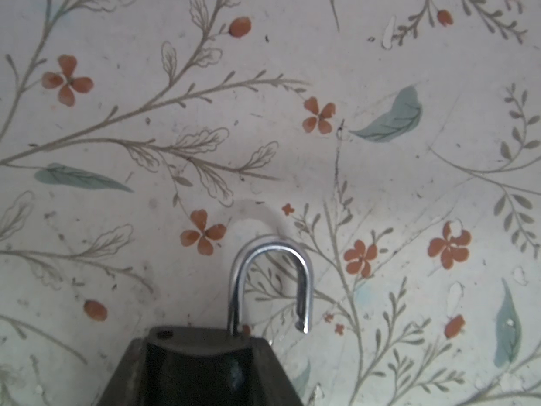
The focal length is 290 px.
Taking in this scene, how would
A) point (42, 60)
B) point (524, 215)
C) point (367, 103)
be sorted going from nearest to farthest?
point (42, 60), point (367, 103), point (524, 215)

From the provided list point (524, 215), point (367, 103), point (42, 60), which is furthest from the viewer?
point (524, 215)

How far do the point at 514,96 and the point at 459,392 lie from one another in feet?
0.35

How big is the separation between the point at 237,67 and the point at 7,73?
2.83 inches

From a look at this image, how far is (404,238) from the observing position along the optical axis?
0.12m

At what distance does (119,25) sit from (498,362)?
0.594 ft

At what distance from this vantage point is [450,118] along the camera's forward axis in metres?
0.12

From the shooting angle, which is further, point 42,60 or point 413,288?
point 413,288

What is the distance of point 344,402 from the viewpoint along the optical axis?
0.396 feet

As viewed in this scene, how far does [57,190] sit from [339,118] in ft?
0.32

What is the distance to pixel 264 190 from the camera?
0.10m

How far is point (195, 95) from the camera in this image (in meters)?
0.09

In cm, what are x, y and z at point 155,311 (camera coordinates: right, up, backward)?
(-3.9, -3.4, -9.3)

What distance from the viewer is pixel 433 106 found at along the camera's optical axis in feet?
0.40

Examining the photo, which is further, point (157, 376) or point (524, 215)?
point (524, 215)

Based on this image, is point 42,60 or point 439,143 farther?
point 439,143

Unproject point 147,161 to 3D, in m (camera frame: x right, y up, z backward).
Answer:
(-0.040, 0.013, -0.088)

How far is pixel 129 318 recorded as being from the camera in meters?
0.09

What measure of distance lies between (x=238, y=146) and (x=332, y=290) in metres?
0.06

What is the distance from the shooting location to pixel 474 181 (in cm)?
13.1

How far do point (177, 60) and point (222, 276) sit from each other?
0.227 ft

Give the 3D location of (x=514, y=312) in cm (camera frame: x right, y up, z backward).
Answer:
(9.0, -3.9, -14.2)

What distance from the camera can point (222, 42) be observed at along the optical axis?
93mm
